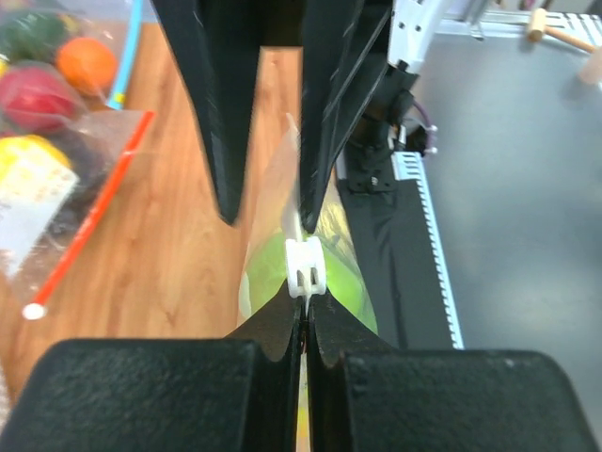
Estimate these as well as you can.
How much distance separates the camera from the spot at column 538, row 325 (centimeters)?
I'd estimate 45.6 cm.
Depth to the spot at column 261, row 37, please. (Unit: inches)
5.7 in or so.
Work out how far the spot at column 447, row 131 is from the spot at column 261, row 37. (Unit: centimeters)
~50.9 cm
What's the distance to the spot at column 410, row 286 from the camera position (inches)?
Estimated at 18.1 in.
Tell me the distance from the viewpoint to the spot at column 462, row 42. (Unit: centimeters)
The camera is 69.0 cm from the spot at column 462, row 42.
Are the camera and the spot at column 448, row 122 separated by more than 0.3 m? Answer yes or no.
yes
